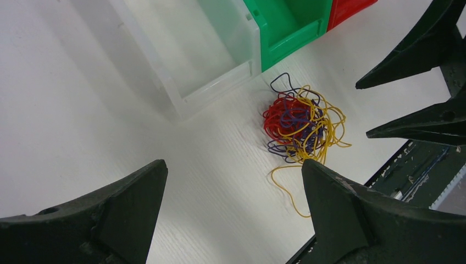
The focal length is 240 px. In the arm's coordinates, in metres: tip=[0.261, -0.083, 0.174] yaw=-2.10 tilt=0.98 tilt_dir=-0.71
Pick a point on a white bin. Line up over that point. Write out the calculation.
White bin: pixel (196, 37)
Going straight down, the gripper lands at: (202, 156)
Offset right in the picture: about -0.010 m
Offset up in the picture: about 0.158 m
Picture right, in the arm's axes = (cos(yaw), sin(yaw)) = (cos(-2.10), sin(-2.10)) = (-0.505, -0.863)
Picture up, in the arm's axes = (-sin(yaw), cos(yaw)) = (0.863, -0.505)
Move = offset right * picture right + offset up * picture up = -0.010 * (-0.505, -0.863) + 0.158 * (0.863, -0.505) = (0.141, -0.071) m
Goal = tip + move = (0.261, -0.083) + (0.141, -0.071) = (0.402, -0.154) m
Length of the move = sqrt(0.141^2 + (-0.071)^2) = 0.158 m
Lined up before moving (within 0.02 m)? 0.158 >= 0.02, so no
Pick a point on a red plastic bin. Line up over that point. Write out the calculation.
Red plastic bin: pixel (340, 12)
Going straight down, the gripper lands at: (202, 156)
Offset right in the picture: about 0.185 m
Offset up in the picture: about 0.197 m
Picture right, in the arm's axes = (cos(yaw), sin(yaw)) = (cos(-2.10), sin(-2.10)) = (-0.505, -0.863)
Picture up, in the arm's axes = (-sin(yaw), cos(yaw)) = (0.863, -0.505)
Move = offset right * picture right + offset up * picture up = 0.185 * (-0.505, -0.863) + 0.197 * (0.863, -0.505) = (0.077, -0.259) m
Goal = tip + move = (0.261, -0.083) + (0.077, -0.259) = (0.338, -0.342) m
Length of the move = sqrt(0.077^2 + (-0.259)^2) = 0.270 m
Lined up before moving (within 0.02 m)? 0.270 >= 0.02, so no
